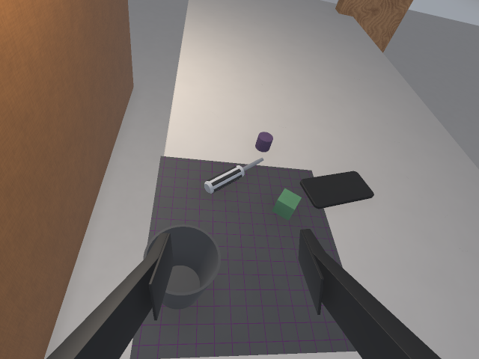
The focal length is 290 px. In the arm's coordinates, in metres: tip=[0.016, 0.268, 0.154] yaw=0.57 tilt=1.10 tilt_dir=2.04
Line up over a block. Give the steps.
Block: pixel (287, 204)
Going straight down, the gripper lands at: (195, 348)
Gap right in the image ≈ 0.131 m
Gap up in the image ≈ 0.202 m
Image right, in the arm's axes = (cos(yaw), sin(yaw)) = (cos(0.57), sin(0.57)) = (0.842, 0.540)
Image up, in the arm's axes = (-sin(yaw), cos(yaw)) = (-0.540, 0.842)
Move = gap right · image right + gap up · image up = 0.131 · (0.842, 0.540) + 0.202 · (-0.540, 0.842) = (0.001, 0.241) m
Target = tip + move = (0.016, 0.268) + (0.001, 0.241) = (0.017, 0.509) m
Length of the move = √(0.001² + 0.241²) = 0.241 m
Lined up before moving (within 0.02 m)? 0.241 ≥ 0.02, so no
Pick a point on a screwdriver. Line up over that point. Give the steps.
Screwdriver: pixel (227, 177)
Going straight down, the gripper lands at: (195, 348)
Gap right in the image ≈ 0.035 m
Gap up in the image ≈ 0.255 m
Image right, in the arm's axes = (cos(yaw), sin(yaw)) = (cos(0.57), sin(0.57)) = (0.842, 0.540)
Image up, in the arm's axes = (-sin(yaw), cos(yaw)) = (-0.540, 0.842)
Move = gap right · image right + gap up · image up = 0.035 · (0.842, 0.540) + 0.255 · (-0.540, 0.842) = (-0.108, 0.234) m
Target = tip + move = (0.016, 0.268) + (-0.108, 0.234) = (-0.092, 0.502) m
Length of the move = √((-0.108)² + 0.234²) = 0.258 m
Lined up before moving (within 0.02 m)? 0.258 ≥ 0.02, so no
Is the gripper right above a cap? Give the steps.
Cap: pixel (263, 141)
Going straight down, the gripper lands at: (195, 348)
Gap right in the image ≈ 0.107 m
Gap up in the image ≈ 0.358 m
Image right, in the arm's axes = (cos(yaw), sin(yaw)) = (cos(0.57), sin(0.57)) = (0.842, 0.540)
Image up, in the arm's axes = (-sin(yaw), cos(yaw)) = (-0.540, 0.842)
Move = gap right · image right + gap up · image up = 0.107 · (0.842, 0.540) + 0.358 · (-0.540, 0.842) = (-0.103, 0.359) m
Target = tip + move = (0.016, 0.268) + (-0.103, 0.359) = (-0.087, 0.627) m
Length of the move = √((-0.103)² + 0.359²) = 0.373 m
Lined up (within 0.02 m)? 0.373 ≥ 0.02, so no
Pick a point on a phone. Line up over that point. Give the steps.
Phone: pixel (336, 189)
Going straight down, the gripper lands at: (195, 348)
Gap right in the image ≈ 0.248 m
Gap up in the image ≈ 0.270 m
Image right, in the arm's axes = (cos(yaw), sin(yaw)) = (cos(0.57), sin(0.57)) = (0.842, 0.540)
Image up, in the arm's axes = (-sin(yaw), cos(yaw)) = (-0.540, 0.842)
Move = gap right · image right + gap up · image up = 0.248 · (0.842, 0.540) + 0.270 · (-0.540, 0.842) = (0.063, 0.361) m
Target = tip + move = (0.016, 0.268) + (0.063, 0.361) = (0.079, 0.629) m
Length of the move = √(0.063² + 0.361²) = 0.366 m
Lined up before moving (within 0.02 m)? 0.366 ≥ 0.02, so no
